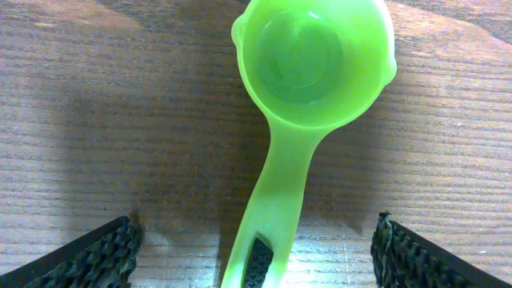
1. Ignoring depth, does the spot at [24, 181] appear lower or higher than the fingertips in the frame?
higher
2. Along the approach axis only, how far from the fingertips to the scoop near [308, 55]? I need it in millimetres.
approximately 29 mm
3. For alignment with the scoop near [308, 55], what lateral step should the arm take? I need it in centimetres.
right: 1.9 cm
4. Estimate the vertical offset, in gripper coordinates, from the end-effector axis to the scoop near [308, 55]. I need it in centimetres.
up: 6.0 cm
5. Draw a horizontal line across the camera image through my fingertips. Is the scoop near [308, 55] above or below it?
above
